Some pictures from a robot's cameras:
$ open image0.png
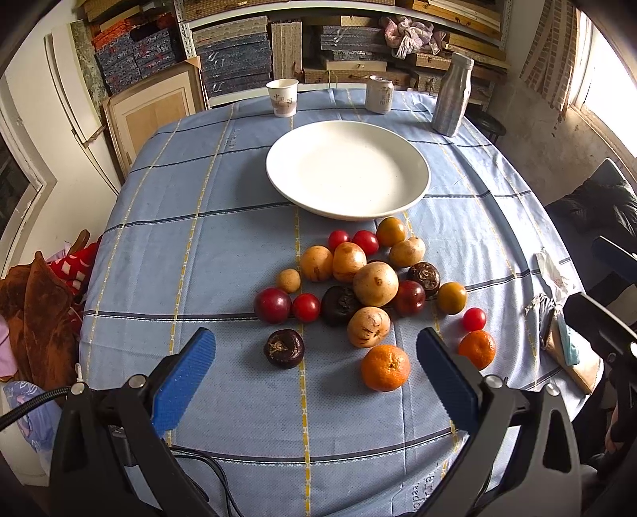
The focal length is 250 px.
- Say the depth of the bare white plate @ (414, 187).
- 0.337 m.
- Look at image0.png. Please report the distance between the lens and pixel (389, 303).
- 0.259 m.
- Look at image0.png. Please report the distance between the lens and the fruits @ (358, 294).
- 0.240 m.
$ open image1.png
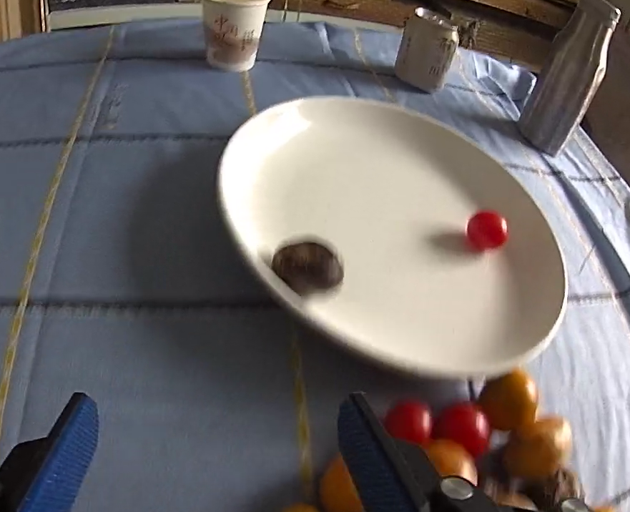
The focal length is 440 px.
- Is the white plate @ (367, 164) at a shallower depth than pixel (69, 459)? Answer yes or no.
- No.
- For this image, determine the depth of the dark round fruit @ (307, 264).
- 0.233 m.
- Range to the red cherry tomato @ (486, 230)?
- 0.302 m.
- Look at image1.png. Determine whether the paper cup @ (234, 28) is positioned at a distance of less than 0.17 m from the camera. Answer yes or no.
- No.
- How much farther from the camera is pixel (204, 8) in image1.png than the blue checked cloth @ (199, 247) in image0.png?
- 0.069 m.
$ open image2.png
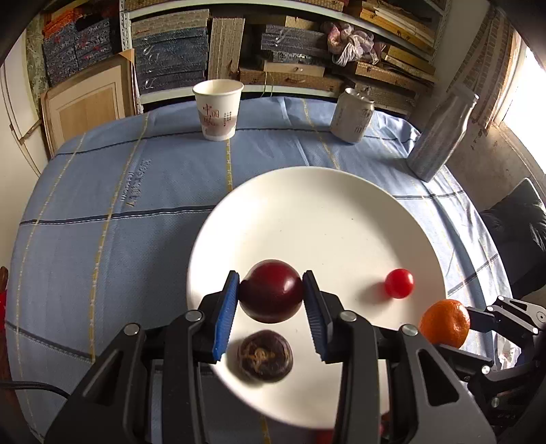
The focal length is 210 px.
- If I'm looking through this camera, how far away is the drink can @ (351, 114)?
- 0.293 m.
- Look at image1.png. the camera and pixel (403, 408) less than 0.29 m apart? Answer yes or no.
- Yes.
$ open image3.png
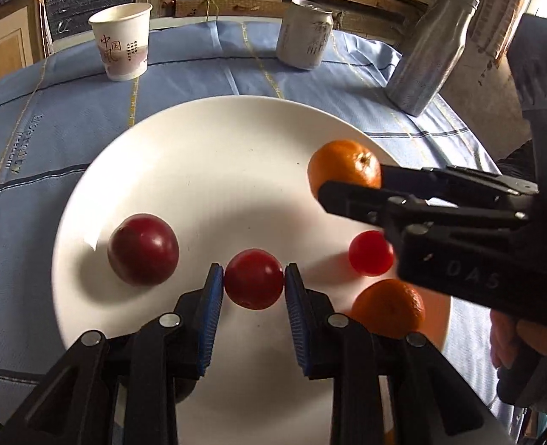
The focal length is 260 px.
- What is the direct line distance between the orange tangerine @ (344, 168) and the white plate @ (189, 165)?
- 0.108 m.
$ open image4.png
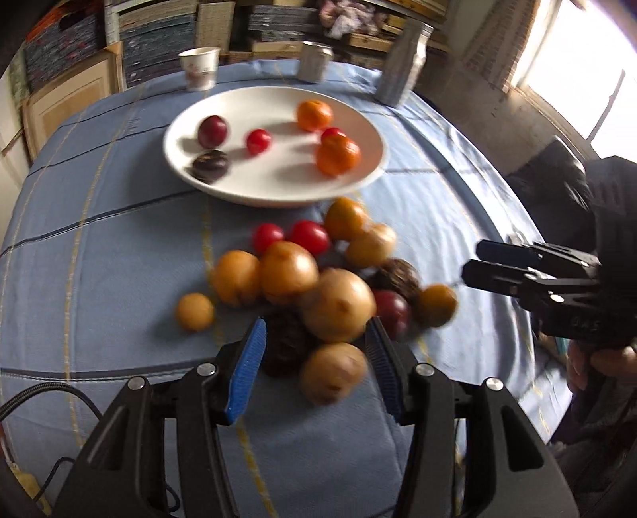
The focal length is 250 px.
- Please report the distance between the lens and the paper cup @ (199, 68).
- 0.297 m.
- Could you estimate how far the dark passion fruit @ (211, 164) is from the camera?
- 0.198 m.
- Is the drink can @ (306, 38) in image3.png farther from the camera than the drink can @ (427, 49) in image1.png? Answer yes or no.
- No.
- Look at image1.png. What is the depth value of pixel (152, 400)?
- 0.199 m.
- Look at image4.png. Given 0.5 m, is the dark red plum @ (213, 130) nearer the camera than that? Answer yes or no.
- Yes.
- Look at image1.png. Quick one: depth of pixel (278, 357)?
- 0.232 m.
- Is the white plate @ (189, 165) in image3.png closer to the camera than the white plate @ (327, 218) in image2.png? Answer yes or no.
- Yes.
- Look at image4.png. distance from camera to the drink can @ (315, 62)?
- 0.362 m.
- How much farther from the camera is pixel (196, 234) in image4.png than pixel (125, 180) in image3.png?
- 0.046 m.
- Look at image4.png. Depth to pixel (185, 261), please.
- 0.184 m.
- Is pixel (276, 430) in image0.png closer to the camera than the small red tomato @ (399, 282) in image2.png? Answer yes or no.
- No.
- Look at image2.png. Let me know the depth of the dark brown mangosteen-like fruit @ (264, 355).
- 0.122 m.
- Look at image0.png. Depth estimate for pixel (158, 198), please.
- 0.367 m.
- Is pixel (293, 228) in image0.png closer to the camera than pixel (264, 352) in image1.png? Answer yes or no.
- No.
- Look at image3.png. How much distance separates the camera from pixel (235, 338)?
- 0.136 m.
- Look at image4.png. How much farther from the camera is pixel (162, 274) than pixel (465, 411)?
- 0.112 m.
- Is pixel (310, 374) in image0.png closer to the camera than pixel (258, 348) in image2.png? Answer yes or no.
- No.
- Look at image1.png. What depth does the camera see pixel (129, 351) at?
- 0.213 m.
